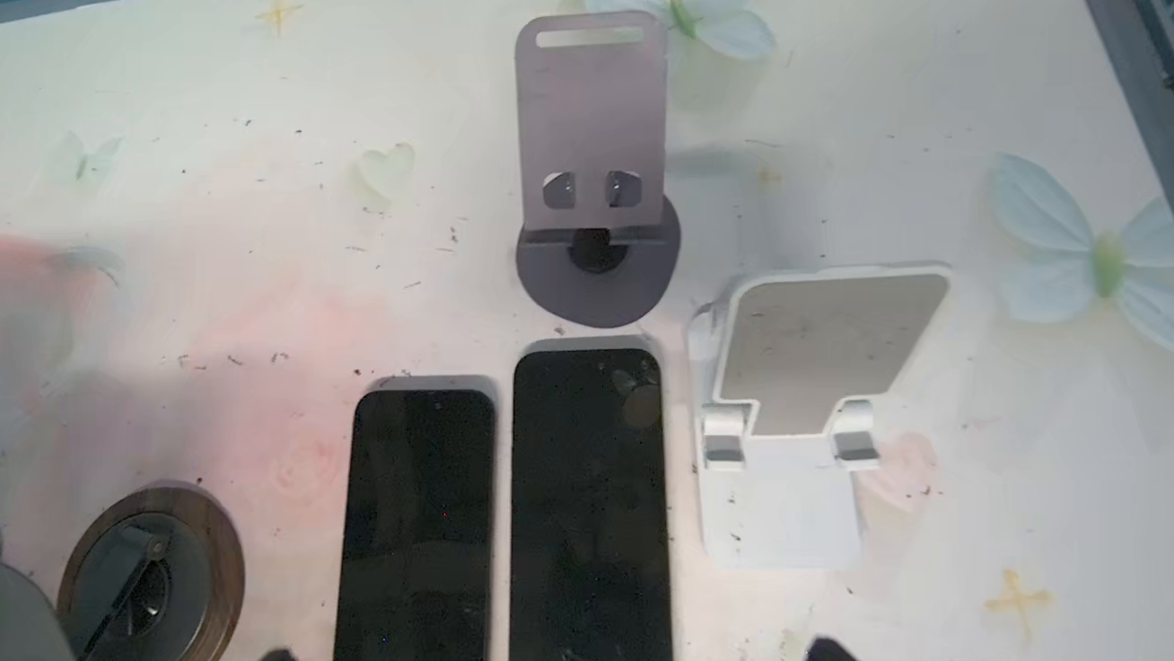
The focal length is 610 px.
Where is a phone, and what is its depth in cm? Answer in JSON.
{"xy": [416, 526], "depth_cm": 28.9}
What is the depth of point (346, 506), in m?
0.295
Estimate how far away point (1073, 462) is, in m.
0.271
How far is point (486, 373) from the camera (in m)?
0.312
